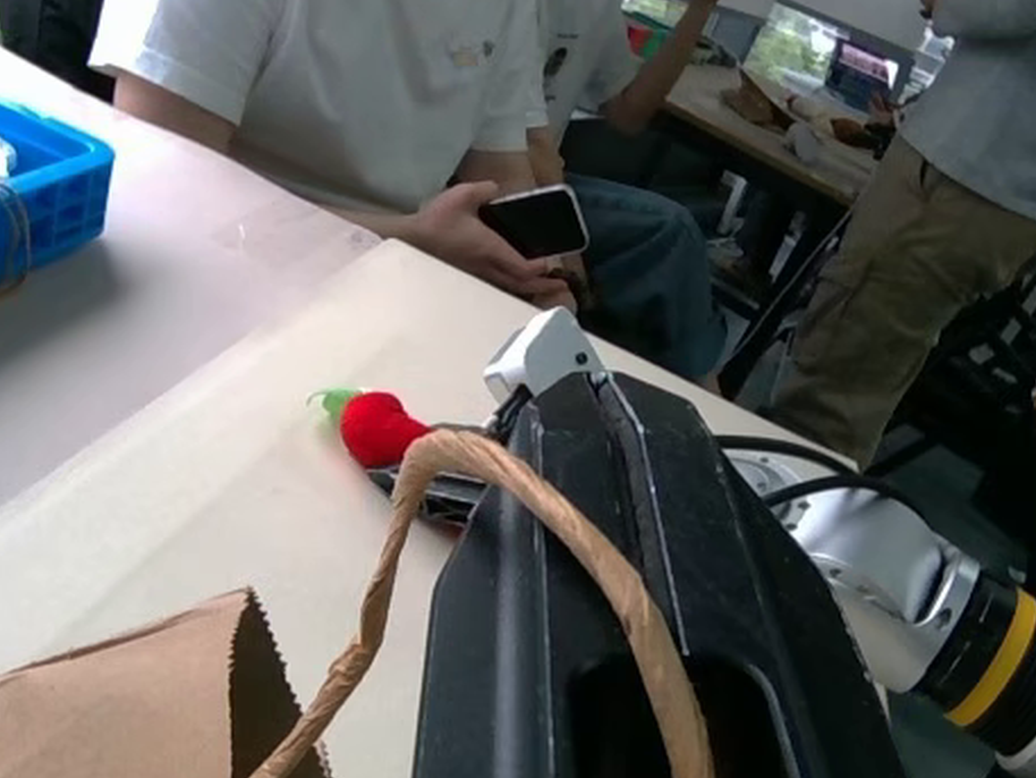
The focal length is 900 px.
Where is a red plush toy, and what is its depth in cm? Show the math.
Pixel: (377, 429)
Opposite edges: (345, 443), (393, 395)
Apparent span = √((393 − 345)² + (443 − 395)²) = 68 px
Actual span ≈ 3.4 cm
Depth = focal length × actual span ÷ apparent span = 900 × 3.4 ÷ 68 = 45.0 cm
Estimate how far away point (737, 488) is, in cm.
7.3
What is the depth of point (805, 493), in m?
0.347
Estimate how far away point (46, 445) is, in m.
0.394
